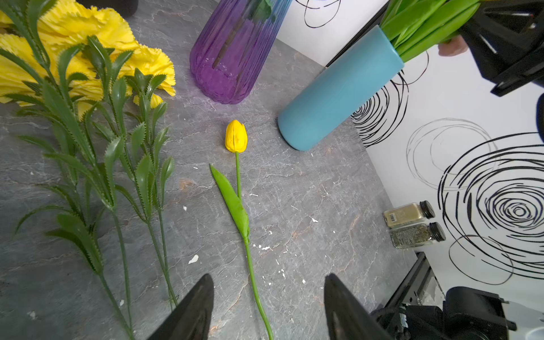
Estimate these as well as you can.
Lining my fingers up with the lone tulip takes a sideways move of 5.0 centimeters left.
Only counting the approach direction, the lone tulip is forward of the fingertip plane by 20.7 centimeters.
